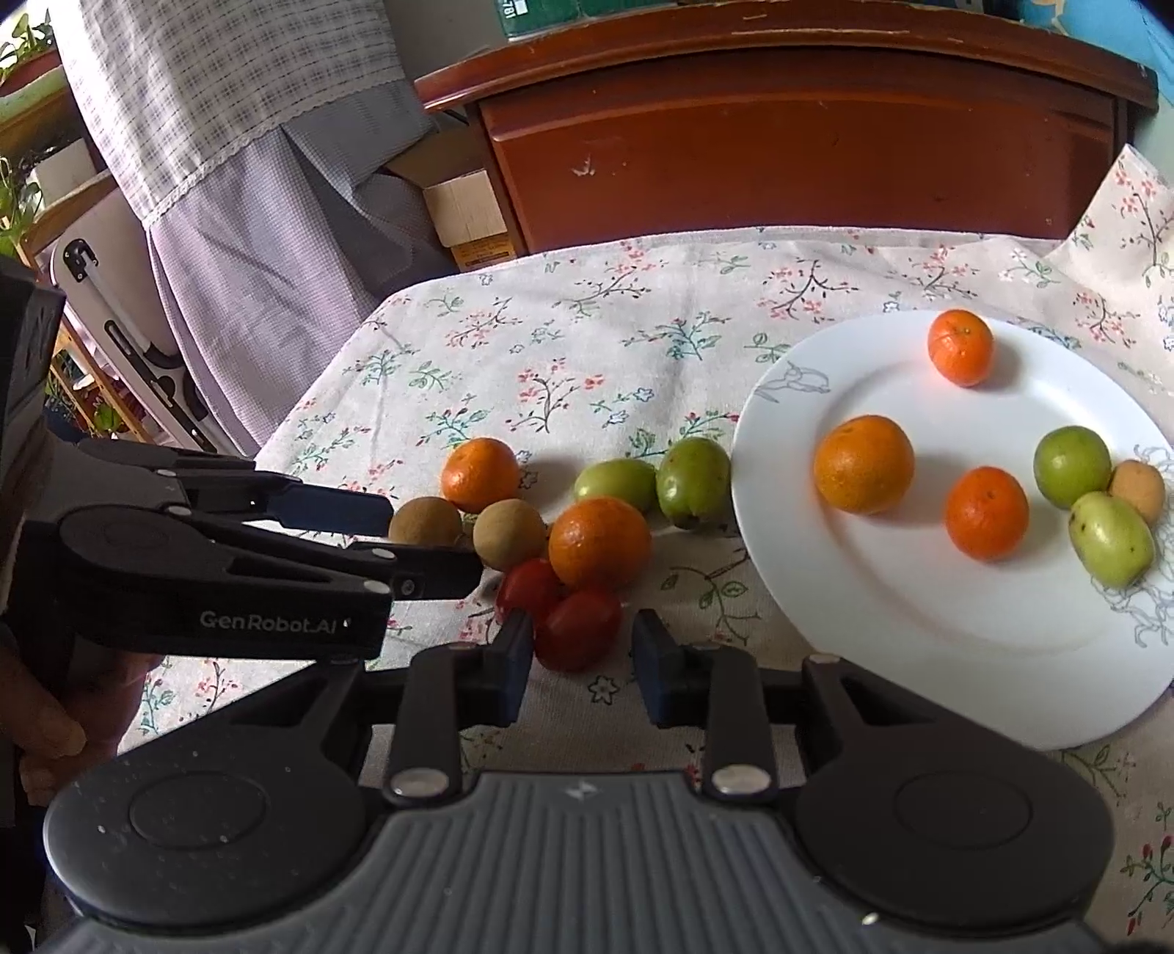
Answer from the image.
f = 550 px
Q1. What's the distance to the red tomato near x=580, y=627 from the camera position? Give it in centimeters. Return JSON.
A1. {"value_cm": 15.8}

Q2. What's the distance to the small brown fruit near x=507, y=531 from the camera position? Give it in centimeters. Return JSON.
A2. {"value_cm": 18.7}

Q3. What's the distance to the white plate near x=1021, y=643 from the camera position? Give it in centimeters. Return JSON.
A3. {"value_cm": 12.0}

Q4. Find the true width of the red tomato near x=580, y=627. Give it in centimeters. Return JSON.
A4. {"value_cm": 2.1}

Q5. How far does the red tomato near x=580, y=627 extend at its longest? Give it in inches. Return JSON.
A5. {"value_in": 1.2}

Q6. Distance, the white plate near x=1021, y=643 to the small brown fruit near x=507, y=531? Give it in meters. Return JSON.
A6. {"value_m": 0.175}

